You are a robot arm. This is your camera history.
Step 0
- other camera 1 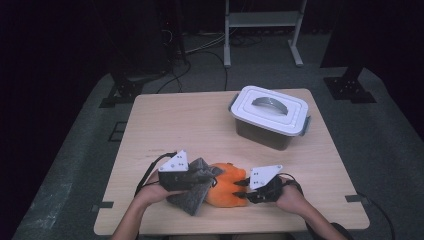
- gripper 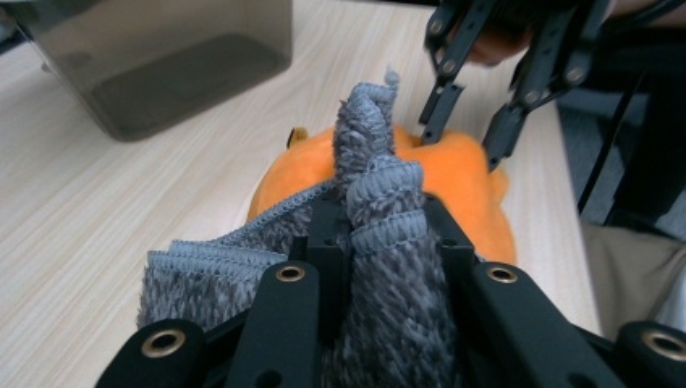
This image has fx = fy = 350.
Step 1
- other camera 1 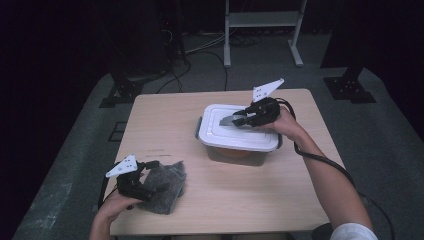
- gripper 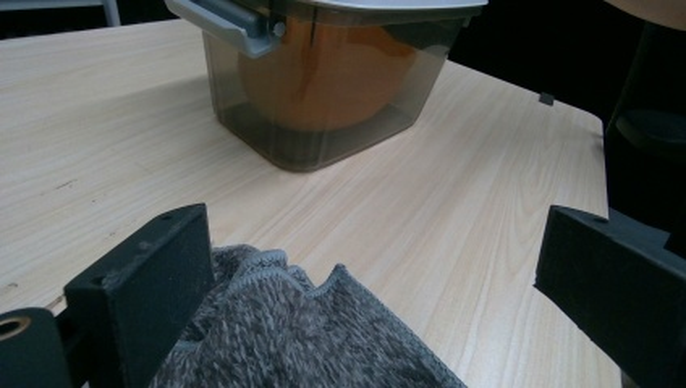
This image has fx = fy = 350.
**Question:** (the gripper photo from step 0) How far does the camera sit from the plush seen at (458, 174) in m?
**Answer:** 0.135

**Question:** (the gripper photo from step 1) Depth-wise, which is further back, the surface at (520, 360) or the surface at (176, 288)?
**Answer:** surface at (520, 360)

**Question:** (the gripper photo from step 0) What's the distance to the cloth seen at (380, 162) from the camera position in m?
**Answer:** 0.089

